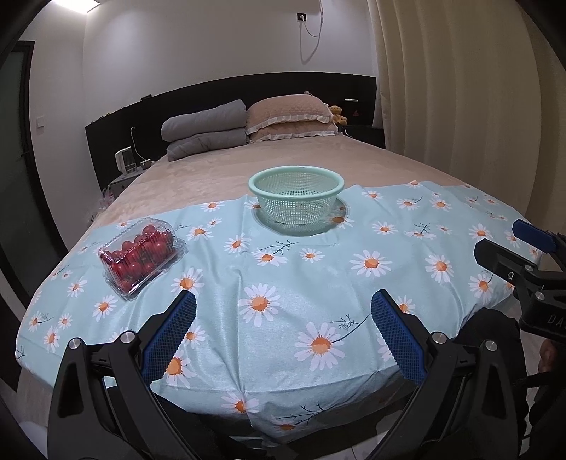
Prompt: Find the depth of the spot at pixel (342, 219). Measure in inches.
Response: 17.9

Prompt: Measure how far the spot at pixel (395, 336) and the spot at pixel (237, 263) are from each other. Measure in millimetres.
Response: 300

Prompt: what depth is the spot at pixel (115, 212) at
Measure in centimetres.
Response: 63.7

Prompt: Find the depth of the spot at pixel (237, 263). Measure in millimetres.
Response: 352

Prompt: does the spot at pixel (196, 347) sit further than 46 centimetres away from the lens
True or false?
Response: false

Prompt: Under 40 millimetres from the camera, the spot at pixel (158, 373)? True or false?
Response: false

